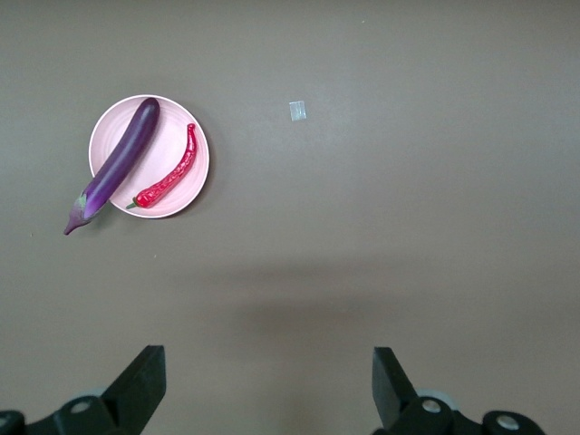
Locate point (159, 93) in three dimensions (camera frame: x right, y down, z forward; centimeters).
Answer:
(-22.1, -21.3, 58.2)

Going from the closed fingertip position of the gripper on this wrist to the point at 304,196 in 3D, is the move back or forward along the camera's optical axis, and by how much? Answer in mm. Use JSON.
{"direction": "forward", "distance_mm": 430}

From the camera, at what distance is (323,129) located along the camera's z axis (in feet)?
1.907

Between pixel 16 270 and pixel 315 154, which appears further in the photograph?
pixel 16 270

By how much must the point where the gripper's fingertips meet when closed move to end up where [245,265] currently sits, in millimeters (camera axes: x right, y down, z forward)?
(-72, 13, 447)

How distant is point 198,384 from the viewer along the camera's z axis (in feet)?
2.096

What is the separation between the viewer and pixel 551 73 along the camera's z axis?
0.561m

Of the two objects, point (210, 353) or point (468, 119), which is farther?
point (210, 353)

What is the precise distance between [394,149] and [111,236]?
1.668 feet

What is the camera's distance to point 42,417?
0.655 meters

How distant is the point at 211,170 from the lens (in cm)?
59.4

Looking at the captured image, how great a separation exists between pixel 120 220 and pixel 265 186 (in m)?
0.262

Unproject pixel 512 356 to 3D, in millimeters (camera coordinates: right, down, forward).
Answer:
(389, 240, 617)

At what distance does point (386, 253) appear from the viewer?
602 mm

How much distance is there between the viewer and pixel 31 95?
58.8 cm

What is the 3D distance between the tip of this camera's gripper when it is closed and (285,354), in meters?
0.496

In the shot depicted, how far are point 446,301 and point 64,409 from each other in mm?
612

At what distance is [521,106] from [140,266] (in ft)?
2.289

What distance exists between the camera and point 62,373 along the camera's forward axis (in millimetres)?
644

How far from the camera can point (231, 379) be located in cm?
63.6

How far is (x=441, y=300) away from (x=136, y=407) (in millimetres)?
583

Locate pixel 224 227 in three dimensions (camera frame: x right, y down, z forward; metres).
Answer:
(-0.118, 0.011, 0.605)

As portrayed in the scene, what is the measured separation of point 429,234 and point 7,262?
0.744m

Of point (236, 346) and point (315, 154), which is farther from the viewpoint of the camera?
point (236, 346)

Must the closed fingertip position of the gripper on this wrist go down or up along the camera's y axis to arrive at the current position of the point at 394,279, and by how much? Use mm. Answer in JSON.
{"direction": "down", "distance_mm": 38}
